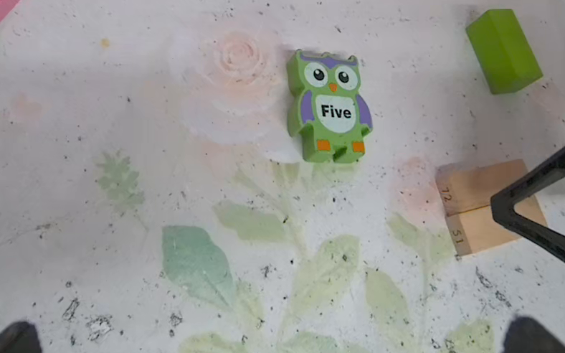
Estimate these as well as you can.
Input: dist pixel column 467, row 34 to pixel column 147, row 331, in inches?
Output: 13.1
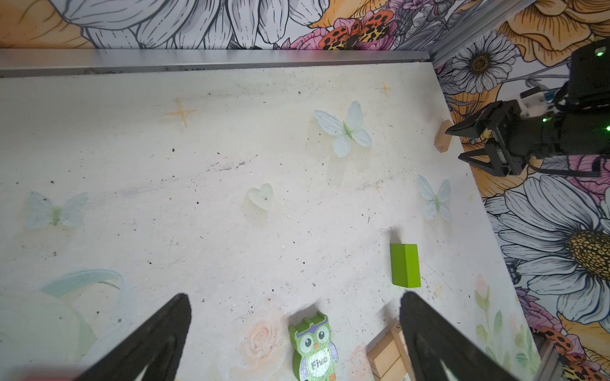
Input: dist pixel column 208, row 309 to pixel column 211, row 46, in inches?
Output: 12.7
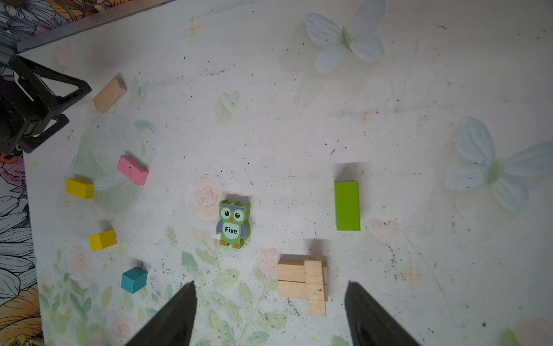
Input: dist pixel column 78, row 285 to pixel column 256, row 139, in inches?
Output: 21.8
